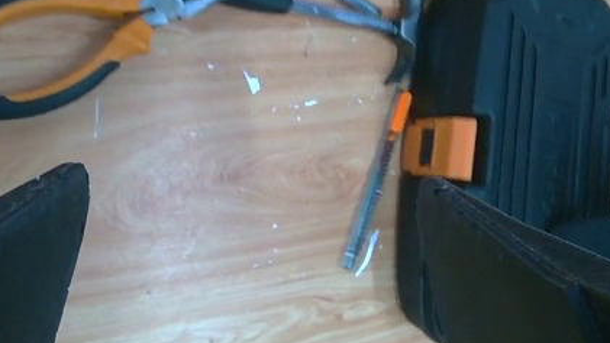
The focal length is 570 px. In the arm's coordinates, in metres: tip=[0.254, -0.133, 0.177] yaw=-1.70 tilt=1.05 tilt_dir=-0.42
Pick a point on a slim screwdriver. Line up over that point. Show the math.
Slim screwdriver: pixel (375, 193)
Going straight down, the gripper lands at: (110, 171)
Offset right in the picture ≈ 0.176 m
Offset up in the picture ≈ -0.010 m
Picture right, in the arm's axes = (cos(yaw), sin(yaw)) = (cos(-1.70), sin(-1.70)) = (-0.129, -0.992)
Picture up, in the arm's axes = (-sin(yaw), cos(yaw)) = (0.992, -0.129)
Move = offset right × picture right + offset up × picture up = 0.176 × (-0.129, -0.992) + (-0.010) × (0.992, -0.129) = (-0.033, -0.173) m
Goal = tip + move = (0.254, -0.133) + (-0.033, -0.173) = (0.221, -0.306) m
Distance to move = √((-0.033)² + (-0.173)²) = 0.176 m
Lined up already (within 0.02 m)? 0.176 ≥ 0.02, so no
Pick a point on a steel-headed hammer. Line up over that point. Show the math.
Steel-headed hammer: pixel (410, 34)
Going straight down, the gripper lands at: (110, 171)
Offset right in the picture ≈ 0.193 m
Offset up in the picture ≈ 0.097 m
Picture right, in the arm's axes = (cos(yaw), sin(yaw)) = (cos(-1.70), sin(-1.70)) = (-0.129, -0.992)
Picture up, in the arm's axes = (-sin(yaw), cos(yaw)) = (0.992, -0.129)
Move = offset right × picture right + offset up × picture up = 0.193 × (-0.129, -0.992) + 0.097 × (0.992, -0.129) = (0.071, -0.204) m
Goal = tip + move = (0.254, -0.133) + (0.071, -0.204) = (0.325, -0.337) m
Distance to move = √(0.071² + (-0.204)²) = 0.216 m
Lined up already (within 0.02 m)? 0.216 ≥ 0.02, so no
